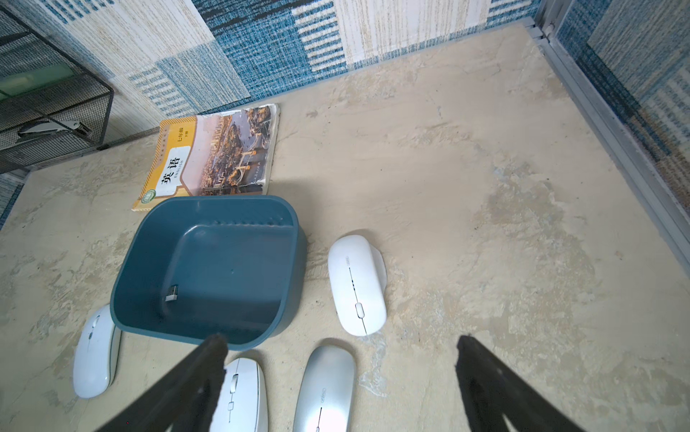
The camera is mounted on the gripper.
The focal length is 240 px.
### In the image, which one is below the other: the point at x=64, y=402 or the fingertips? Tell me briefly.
The point at x=64, y=402 appears below the fingertips in the image.

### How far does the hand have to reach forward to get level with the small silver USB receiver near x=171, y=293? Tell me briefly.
210 mm.

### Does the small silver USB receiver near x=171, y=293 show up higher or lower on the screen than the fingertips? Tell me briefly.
In the picture, the small silver USB receiver near x=171, y=293 appears higher than the fingertips.

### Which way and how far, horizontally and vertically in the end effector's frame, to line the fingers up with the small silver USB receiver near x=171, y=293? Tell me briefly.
Go 256 mm left and 174 mm down.

